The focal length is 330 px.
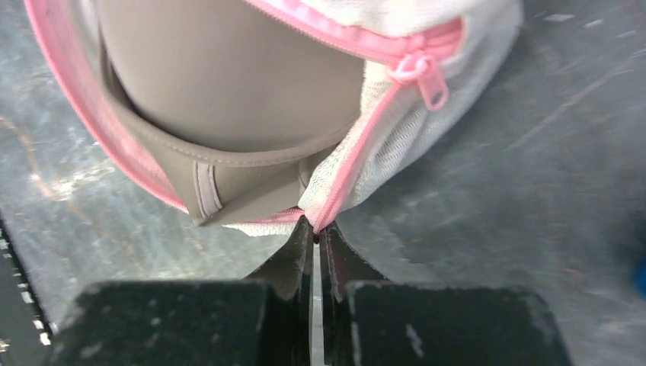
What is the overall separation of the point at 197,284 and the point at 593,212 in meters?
0.171

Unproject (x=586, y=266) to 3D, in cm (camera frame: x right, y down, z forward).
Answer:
(12.0, 3.7, 14.7)

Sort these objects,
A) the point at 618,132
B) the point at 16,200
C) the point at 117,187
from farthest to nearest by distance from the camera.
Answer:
the point at 16,200, the point at 117,187, the point at 618,132

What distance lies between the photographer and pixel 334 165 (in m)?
0.112

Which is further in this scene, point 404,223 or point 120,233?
point 120,233

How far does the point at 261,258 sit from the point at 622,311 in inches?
6.83

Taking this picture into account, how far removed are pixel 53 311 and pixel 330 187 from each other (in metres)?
0.243

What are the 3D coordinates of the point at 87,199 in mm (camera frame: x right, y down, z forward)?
(-149, 10, 208)

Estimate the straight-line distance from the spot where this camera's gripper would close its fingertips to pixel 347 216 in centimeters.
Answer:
2.5

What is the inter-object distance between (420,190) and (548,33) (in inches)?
3.31

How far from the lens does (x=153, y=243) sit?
0.661 feet

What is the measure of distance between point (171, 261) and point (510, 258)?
0.187 metres

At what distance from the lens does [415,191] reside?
16.0cm

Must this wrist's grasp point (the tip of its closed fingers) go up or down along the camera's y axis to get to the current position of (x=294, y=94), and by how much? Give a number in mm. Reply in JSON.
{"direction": "up", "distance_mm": 47}

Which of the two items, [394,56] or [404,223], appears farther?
[404,223]

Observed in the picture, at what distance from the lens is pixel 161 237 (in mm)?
199

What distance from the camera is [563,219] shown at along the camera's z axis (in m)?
0.146

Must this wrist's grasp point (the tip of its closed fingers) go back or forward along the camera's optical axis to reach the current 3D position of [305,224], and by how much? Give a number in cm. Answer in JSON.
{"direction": "back", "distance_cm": 2.4}

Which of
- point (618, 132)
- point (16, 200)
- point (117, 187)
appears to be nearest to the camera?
point (618, 132)

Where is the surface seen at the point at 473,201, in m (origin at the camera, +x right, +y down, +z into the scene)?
(0.071, 0.008, 0.154)

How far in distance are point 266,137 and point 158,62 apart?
1.71 inches

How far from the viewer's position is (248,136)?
0.117m

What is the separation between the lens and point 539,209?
14.8cm

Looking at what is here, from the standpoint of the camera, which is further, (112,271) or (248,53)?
(112,271)

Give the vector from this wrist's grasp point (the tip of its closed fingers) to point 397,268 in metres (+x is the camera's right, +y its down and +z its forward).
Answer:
(0.040, 0.026, 0.018)

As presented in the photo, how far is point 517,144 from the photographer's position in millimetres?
146

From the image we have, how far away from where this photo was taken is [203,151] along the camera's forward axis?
0.115 meters
